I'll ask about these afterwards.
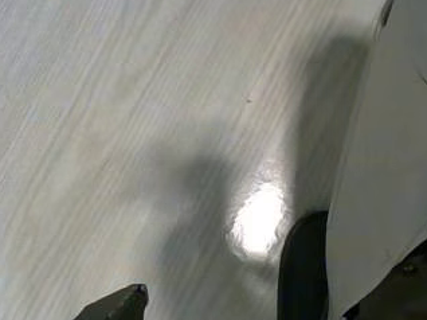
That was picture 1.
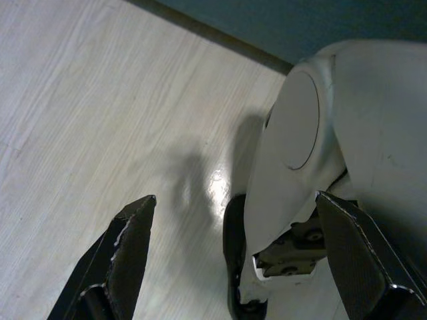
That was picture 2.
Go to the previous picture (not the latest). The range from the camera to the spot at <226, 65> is 19.2 in.
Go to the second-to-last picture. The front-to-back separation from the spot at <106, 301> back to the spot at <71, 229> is 14.8 in.
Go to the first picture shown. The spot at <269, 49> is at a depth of 19.1 in.
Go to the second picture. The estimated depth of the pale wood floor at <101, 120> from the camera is 19.4 in.
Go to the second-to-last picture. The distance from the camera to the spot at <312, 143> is 19.1 in.
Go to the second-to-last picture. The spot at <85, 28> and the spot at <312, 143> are 8.6 in apart.
